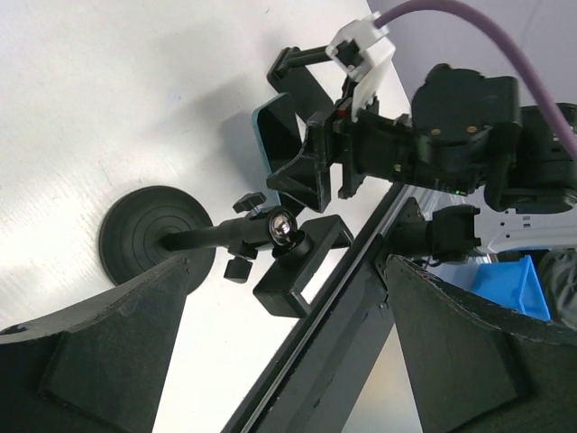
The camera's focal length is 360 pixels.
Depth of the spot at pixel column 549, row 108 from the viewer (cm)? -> 21.9 centimeters.
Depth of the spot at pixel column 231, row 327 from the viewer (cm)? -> 38.8 centimeters.
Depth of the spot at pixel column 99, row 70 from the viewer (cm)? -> 32.1 centimeters.
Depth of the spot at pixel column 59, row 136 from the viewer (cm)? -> 29.3 centimeters.
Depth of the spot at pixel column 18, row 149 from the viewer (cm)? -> 27.4 centimeters.
